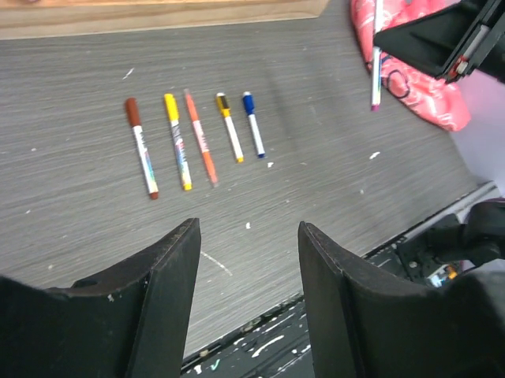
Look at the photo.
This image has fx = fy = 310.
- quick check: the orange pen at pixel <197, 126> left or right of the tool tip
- Pretty sure it's left.
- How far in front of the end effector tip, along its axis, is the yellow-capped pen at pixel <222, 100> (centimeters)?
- 32.0 centimeters along the approach axis.
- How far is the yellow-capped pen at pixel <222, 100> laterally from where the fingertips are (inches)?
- Probably 1.8 inches left.
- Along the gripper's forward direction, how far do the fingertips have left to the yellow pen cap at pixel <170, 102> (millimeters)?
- About 288 millimeters along the axis.
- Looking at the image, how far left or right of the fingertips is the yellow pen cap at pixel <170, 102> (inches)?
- It comes to 4.5 inches left.
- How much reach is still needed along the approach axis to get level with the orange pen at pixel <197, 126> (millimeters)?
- I'd say 269 millimeters.
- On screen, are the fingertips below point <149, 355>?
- No.
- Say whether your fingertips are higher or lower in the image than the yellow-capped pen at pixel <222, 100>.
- In the image, the fingertips appear lower than the yellow-capped pen at pixel <222, 100>.
